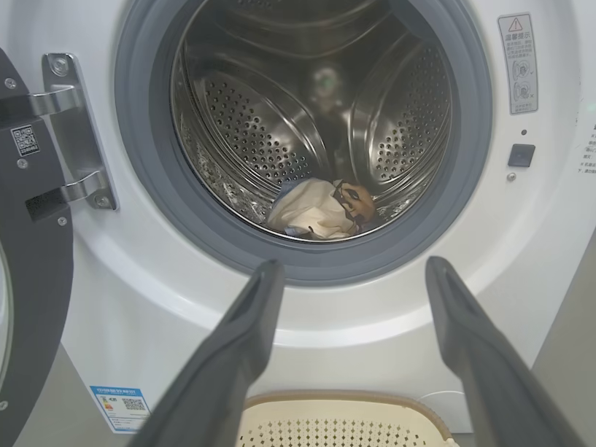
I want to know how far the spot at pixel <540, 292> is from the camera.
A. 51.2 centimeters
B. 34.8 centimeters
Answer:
B
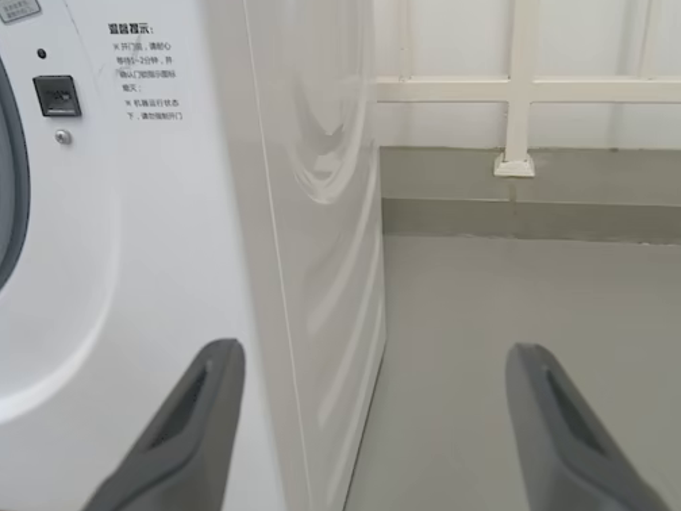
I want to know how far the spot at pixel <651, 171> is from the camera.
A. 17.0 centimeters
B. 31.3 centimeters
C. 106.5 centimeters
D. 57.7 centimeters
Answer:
C
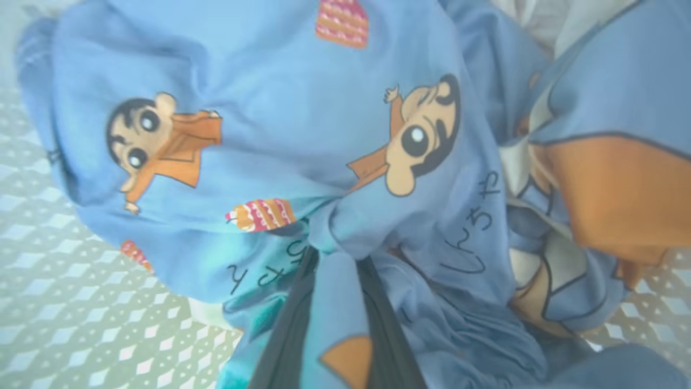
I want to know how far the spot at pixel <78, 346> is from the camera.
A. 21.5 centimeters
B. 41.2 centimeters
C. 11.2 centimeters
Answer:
C
